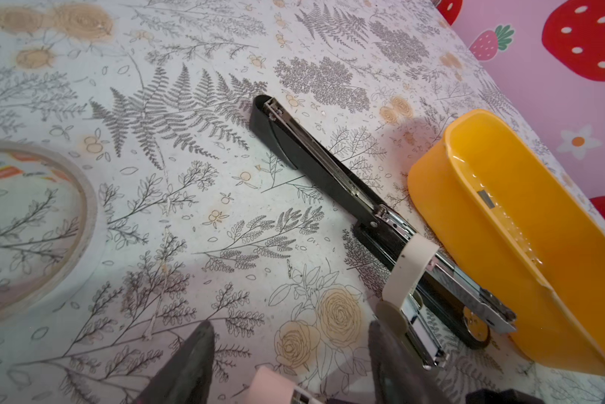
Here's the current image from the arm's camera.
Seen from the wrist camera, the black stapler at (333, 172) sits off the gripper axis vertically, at 0.2 cm up.
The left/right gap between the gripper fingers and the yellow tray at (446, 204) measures 14.8 cm right.
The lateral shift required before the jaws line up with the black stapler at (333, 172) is 3.7 cm right.
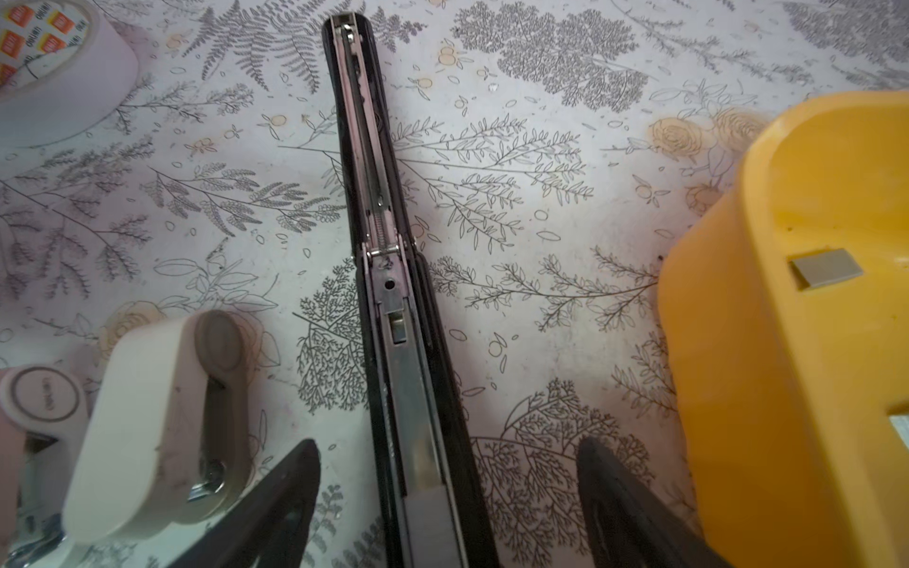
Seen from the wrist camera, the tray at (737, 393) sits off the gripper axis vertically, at 1.8 cm up.
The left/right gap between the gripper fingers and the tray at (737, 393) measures 8.4 cm right.
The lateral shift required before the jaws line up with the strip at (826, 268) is 16.5 cm right.
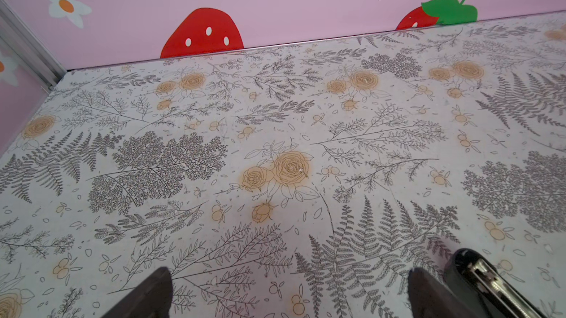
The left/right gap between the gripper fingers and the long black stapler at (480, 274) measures 13.6 cm right.
